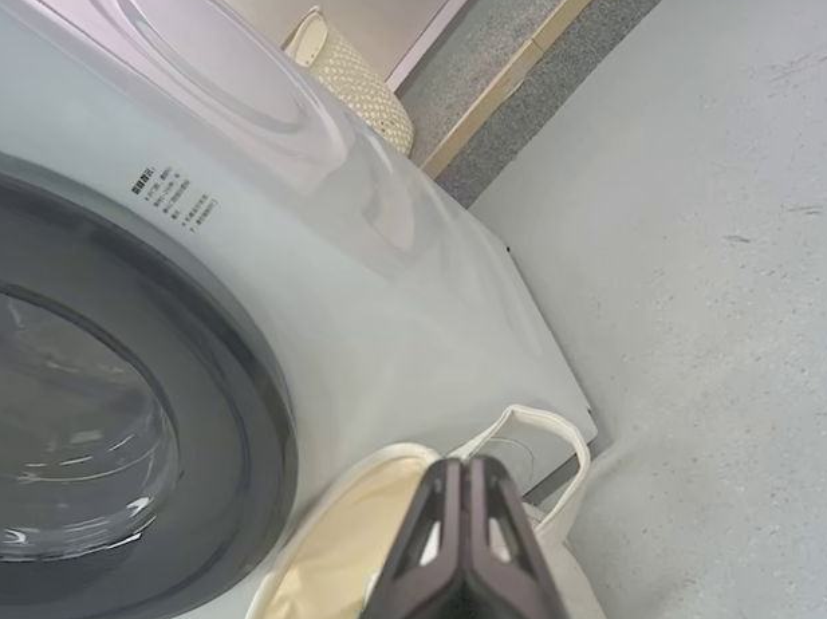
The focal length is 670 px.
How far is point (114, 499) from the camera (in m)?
0.601
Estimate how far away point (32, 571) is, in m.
0.599
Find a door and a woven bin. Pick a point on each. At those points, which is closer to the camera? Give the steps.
Door: at (229, 410), depth ≈ 50.5 cm
Woven bin: at (357, 71), depth ≈ 107.0 cm
Depths: 50.5 < 107.0
Closer: door
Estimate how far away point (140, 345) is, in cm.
47.1
